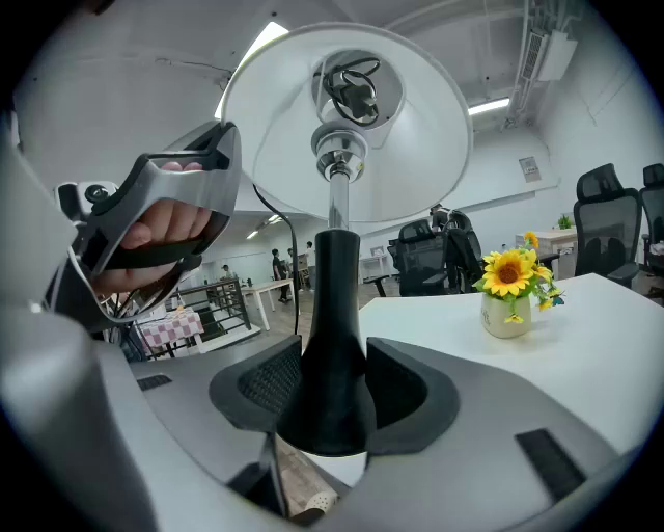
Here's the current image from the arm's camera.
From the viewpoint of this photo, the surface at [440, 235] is 3.6 feet away.
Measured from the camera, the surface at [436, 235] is 3.7 feet away.
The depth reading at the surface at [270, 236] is 18.3 feet.
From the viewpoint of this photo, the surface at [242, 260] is 17.6 feet away.
